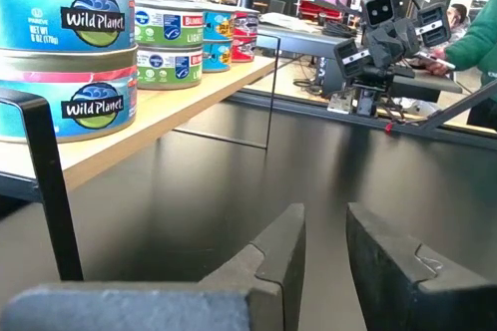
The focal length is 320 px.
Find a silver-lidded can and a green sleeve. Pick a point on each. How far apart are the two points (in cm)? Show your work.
Silver-lidded can: at (169, 66), depth ≈ 26.0 cm
Green sleeve: at (466, 52), depth ≈ 89.5 cm
Difference across the image ≈ 61.9 cm
Depth difference = 89.5 - 26.0 = 63.5 cm
Total distance = sqrt(difference across the image^2 + depth difference^2) = sqrt(61.9^2 + 63.5^2) = 88.7 cm
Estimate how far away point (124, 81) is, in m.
0.178
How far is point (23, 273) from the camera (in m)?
0.272
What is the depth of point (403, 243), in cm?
7.4
